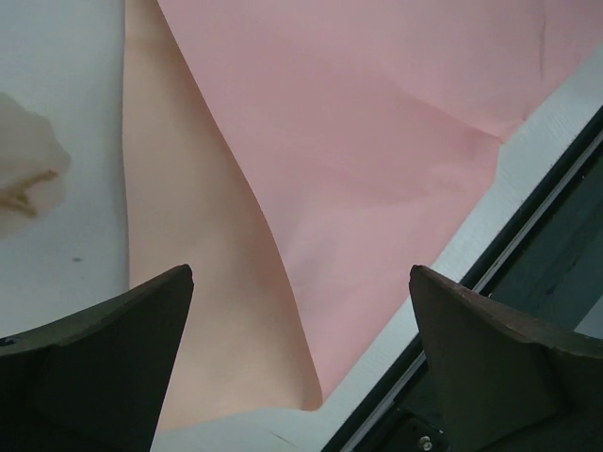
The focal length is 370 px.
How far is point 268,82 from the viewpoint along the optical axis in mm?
257

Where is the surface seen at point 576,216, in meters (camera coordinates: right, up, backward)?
(0.274, 0.016, -0.367)

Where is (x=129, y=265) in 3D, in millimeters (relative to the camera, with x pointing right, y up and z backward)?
(-122, -23, -258)

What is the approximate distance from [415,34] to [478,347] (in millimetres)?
262

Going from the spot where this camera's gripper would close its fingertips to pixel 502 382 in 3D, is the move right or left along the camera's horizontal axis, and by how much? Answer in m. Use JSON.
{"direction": "right", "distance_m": 0.045}

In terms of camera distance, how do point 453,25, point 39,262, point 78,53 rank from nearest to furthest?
point 78,53 < point 39,262 < point 453,25

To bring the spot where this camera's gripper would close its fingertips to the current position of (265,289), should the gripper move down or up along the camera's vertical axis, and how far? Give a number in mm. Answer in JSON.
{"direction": "down", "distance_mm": 28}

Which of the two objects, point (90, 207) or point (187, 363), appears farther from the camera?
point (187, 363)

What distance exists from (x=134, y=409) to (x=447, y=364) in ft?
0.30

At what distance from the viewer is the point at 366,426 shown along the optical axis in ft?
1.17

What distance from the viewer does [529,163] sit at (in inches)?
13.35

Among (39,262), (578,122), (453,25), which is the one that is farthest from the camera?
(578,122)

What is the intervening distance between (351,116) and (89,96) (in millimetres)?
177

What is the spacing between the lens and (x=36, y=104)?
8.70 inches

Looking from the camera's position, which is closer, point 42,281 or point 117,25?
point 117,25

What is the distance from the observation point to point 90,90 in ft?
0.75

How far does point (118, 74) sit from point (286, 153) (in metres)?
0.12

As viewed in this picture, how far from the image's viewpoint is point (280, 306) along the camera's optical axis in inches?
11.75

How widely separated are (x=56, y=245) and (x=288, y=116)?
0.591ft

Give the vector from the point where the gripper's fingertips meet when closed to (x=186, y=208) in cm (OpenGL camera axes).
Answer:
(-8.1, 3.4, -11.1)

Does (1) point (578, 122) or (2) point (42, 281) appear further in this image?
(1) point (578, 122)

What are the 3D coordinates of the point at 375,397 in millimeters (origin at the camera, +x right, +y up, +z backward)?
(69, -159, -352)

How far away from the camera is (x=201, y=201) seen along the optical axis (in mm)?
263

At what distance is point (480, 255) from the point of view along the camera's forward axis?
0.35 metres

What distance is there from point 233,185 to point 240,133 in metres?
0.04

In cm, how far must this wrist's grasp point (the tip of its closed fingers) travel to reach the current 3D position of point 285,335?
17.2

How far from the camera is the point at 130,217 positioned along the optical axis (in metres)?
0.25
